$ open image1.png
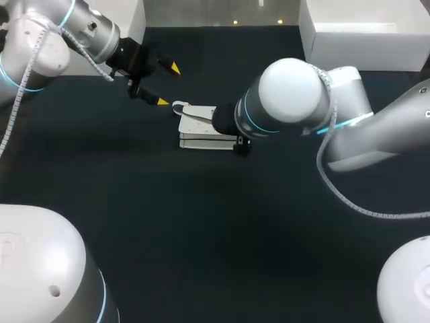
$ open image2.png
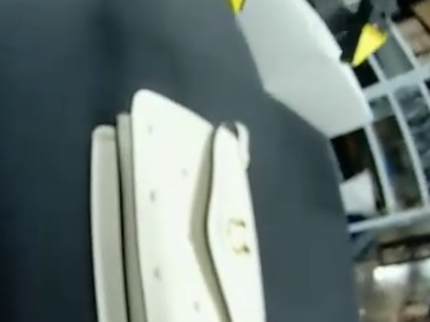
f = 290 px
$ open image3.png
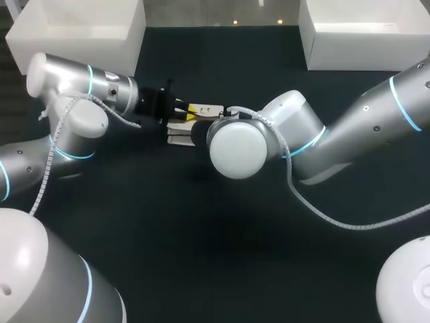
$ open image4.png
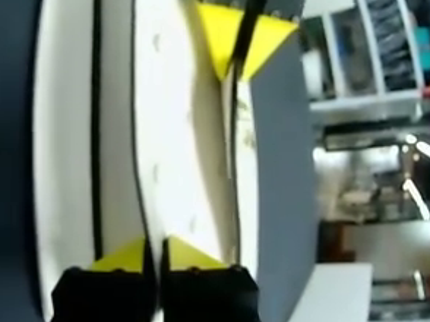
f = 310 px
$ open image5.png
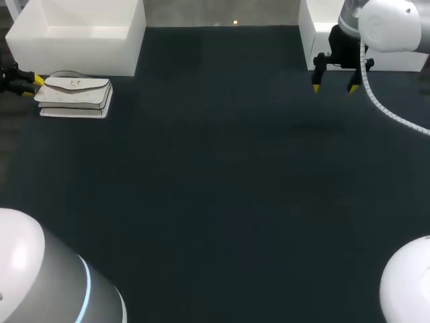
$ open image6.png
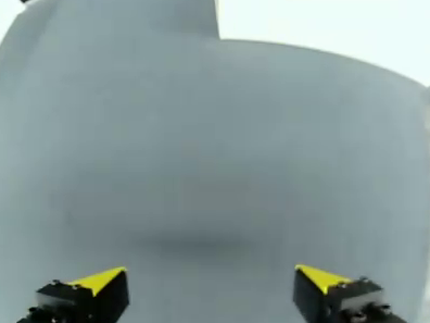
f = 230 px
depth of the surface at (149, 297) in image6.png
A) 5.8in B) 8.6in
B) 8.6in
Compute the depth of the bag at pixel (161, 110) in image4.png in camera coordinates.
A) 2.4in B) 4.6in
B) 4.6in
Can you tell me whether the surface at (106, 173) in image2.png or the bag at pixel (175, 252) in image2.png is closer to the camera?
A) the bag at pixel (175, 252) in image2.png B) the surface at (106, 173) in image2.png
A) the bag at pixel (175, 252) in image2.png
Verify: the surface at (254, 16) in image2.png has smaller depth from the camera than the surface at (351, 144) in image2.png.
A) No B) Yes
B) Yes
